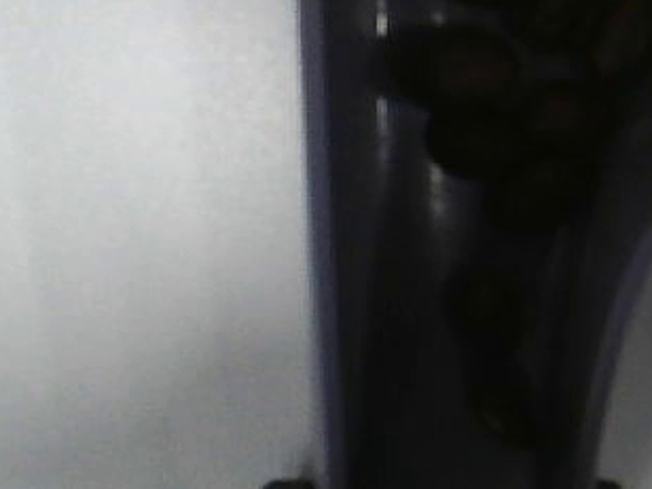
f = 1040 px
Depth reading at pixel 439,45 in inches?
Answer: 4.4 inches
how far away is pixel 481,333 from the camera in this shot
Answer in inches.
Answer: 4.6 inches
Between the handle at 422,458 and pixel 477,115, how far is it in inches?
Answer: 1.6 inches
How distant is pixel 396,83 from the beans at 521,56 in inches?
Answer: 0.5 inches
